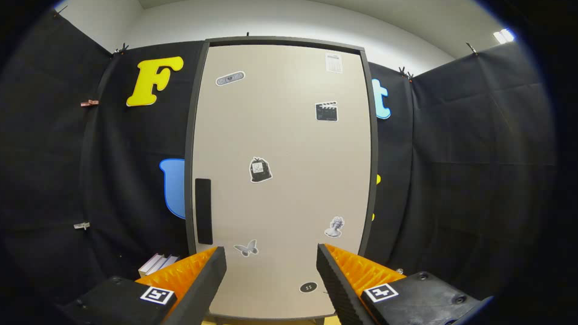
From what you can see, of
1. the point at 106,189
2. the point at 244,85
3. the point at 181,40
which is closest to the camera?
the point at 244,85

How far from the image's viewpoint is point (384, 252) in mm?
954

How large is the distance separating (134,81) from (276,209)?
3.180 ft

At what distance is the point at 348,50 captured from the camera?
37.6cm

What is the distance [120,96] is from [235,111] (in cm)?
80.7

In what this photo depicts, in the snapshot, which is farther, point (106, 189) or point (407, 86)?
point (407, 86)

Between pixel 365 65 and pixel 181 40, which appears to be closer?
pixel 365 65

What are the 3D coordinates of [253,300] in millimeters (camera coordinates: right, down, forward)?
(-76, 386, 365)

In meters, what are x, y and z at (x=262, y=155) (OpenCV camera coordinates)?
(-0.047, -0.014, 0.357)

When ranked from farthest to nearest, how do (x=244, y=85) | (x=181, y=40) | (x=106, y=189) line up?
(x=181, y=40)
(x=106, y=189)
(x=244, y=85)

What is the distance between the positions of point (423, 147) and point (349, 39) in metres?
0.974

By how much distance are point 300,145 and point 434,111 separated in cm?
101.8

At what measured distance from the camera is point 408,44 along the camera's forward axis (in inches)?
48.09

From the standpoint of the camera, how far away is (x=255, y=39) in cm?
35.4

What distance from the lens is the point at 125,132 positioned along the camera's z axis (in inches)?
25.71

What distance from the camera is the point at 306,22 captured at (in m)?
1.044

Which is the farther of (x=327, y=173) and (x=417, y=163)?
(x=417, y=163)

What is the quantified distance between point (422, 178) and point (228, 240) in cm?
107.9

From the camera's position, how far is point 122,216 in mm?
610

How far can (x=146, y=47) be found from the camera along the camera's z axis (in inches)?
27.21

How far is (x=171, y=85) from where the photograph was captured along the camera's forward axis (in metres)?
0.728

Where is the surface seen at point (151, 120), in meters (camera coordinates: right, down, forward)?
(-0.594, -0.216, 0.694)

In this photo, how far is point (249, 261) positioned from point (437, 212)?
3.295 ft
